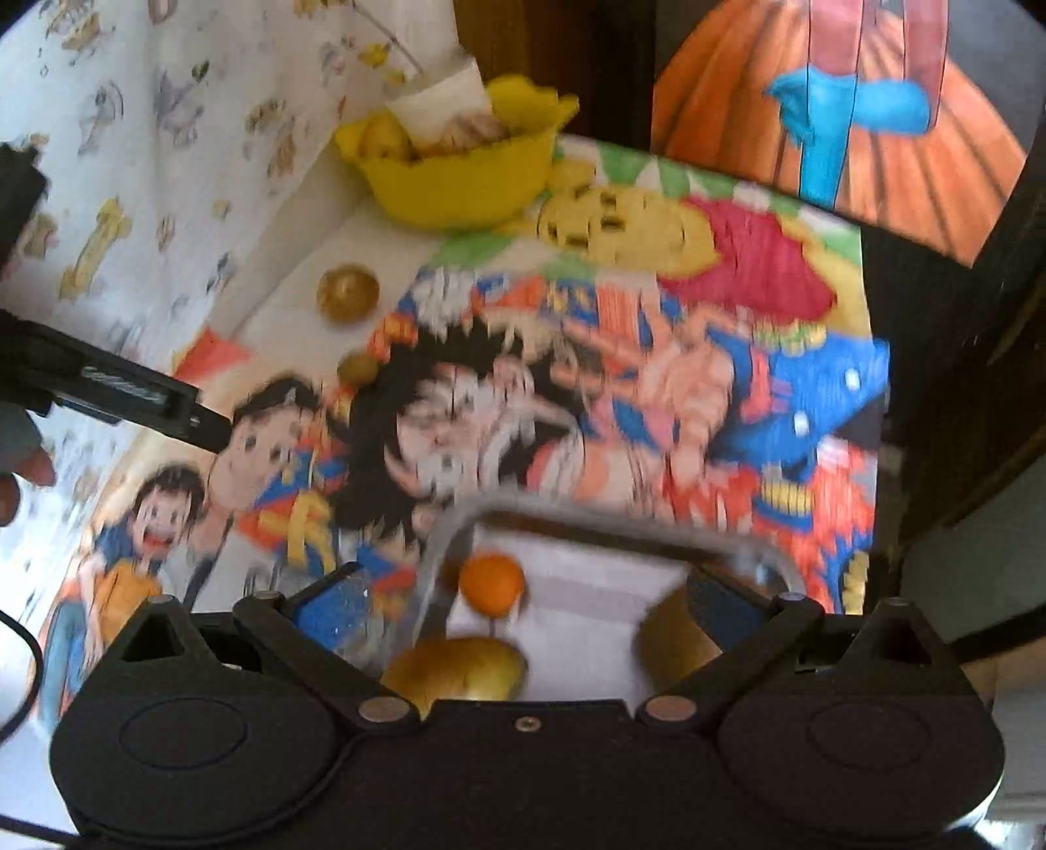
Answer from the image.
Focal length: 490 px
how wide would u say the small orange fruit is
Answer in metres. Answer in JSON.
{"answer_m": 0.033}
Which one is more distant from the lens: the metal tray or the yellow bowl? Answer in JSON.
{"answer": "yellow bowl"}
